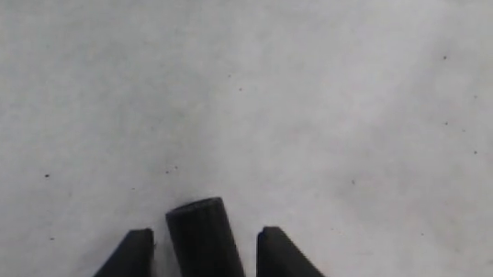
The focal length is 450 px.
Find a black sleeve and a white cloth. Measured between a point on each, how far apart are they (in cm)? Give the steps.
Black sleeve: at (208, 265), depth ≈ 12.1 cm
White cloth: at (182, 60), depth ≈ 14.2 cm
Difference across the image ≈ 5.8 cm
Depth difference = 14.2 − 12.1 = 2.1 cm
Distance = √(difference across the image² + depth difference²) = √(5.8² + 2.1²) = 6.2 cm
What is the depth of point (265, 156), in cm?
14.4
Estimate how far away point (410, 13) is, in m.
0.160
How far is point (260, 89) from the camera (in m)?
0.146
